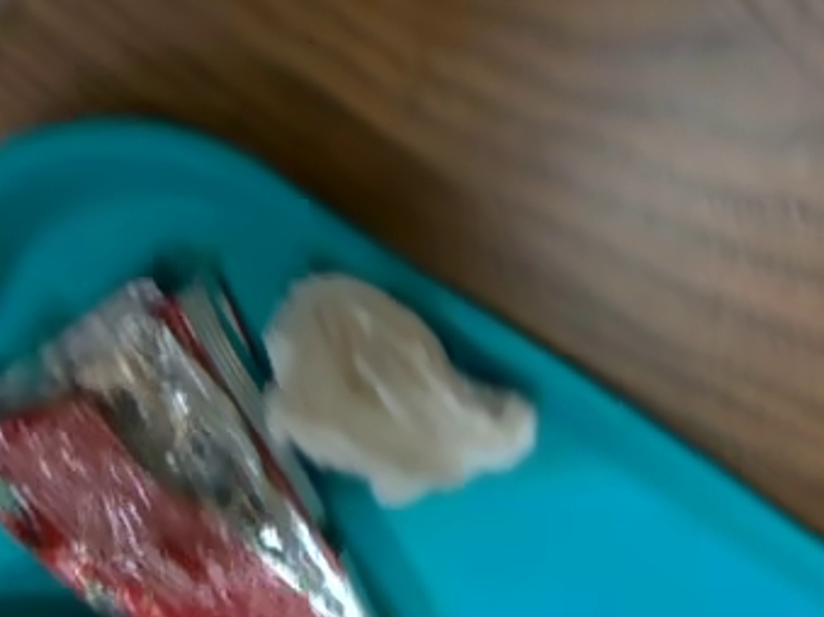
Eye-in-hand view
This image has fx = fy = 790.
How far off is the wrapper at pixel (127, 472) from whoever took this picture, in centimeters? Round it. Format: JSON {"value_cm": 15}
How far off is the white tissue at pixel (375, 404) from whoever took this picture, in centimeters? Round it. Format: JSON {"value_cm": 15}
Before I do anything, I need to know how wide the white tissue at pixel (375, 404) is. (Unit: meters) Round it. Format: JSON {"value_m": 0.03}
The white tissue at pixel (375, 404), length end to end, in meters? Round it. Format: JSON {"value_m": 0.05}
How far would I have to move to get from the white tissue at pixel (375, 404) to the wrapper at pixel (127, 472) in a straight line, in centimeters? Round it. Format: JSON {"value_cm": 5}
